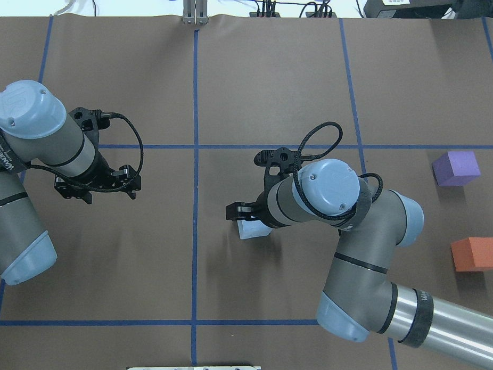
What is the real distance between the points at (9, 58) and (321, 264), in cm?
93.6
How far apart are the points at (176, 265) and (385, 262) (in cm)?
42.2
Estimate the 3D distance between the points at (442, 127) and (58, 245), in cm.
96.3
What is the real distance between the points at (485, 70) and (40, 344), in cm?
126.3
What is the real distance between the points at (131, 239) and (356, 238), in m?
0.476
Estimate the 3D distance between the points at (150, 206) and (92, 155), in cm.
28.4
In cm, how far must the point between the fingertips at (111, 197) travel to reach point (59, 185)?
11.5
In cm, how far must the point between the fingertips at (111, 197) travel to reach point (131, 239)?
11.6
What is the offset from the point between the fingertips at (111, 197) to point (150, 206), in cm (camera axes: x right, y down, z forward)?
6.7, 2.2, 9.4
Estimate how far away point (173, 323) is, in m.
0.758
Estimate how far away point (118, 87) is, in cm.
95.6
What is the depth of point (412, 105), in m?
0.944
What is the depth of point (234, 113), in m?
0.935
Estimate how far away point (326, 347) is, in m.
0.744
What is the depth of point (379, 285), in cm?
51.6
